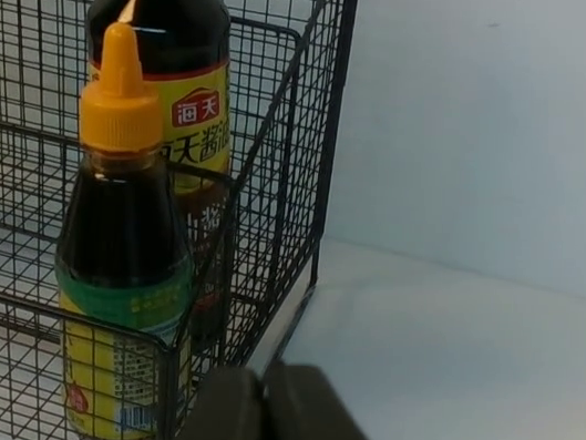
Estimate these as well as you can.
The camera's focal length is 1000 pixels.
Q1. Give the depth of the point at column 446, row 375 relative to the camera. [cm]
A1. 57.0

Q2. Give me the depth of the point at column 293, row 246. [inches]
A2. 22.7

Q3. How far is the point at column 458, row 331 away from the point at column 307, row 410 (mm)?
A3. 513

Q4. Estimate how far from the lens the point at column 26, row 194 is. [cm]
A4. 68.7

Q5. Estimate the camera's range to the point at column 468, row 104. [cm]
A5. 61.2

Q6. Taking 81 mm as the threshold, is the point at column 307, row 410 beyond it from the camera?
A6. yes

